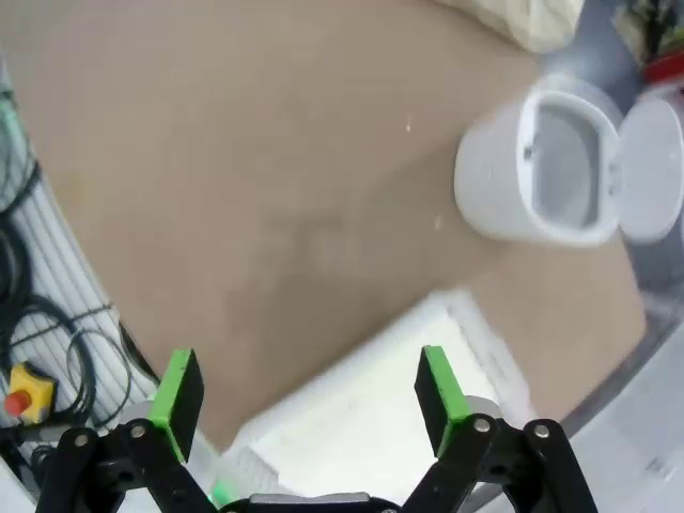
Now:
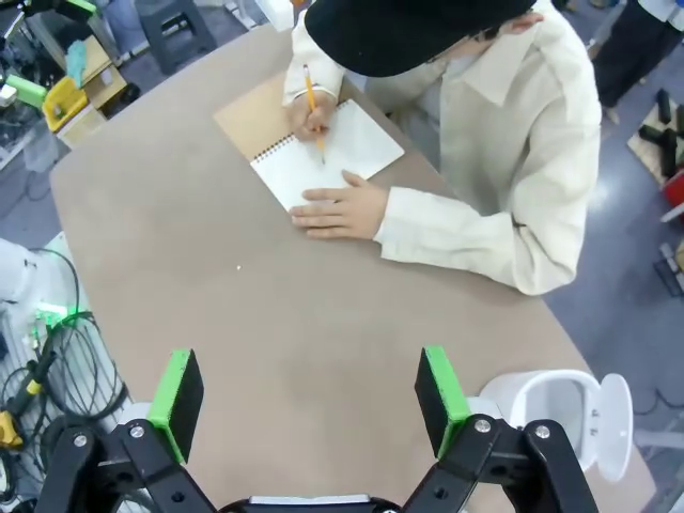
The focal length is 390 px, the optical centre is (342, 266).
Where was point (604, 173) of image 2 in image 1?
[582, 37]
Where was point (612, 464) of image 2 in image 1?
[656, 209]
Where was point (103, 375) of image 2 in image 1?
[14, 164]
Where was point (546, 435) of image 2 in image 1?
on the gripper
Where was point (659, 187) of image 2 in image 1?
[638, 68]
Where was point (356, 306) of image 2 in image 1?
[314, 25]
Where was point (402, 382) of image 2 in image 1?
[366, 113]
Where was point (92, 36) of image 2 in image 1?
out of view
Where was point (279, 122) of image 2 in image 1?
out of view
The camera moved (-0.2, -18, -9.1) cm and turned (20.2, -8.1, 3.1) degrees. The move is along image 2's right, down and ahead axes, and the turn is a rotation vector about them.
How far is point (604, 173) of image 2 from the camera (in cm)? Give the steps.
Match in image 1: (582, 37)
Lens distortion: too large to triangulate
Depth ≈ 156.7 cm
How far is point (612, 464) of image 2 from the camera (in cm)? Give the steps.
Match in image 1: (656, 209)
Lens distortion: too large to triangulate
Depth ≈ 28.3 cm
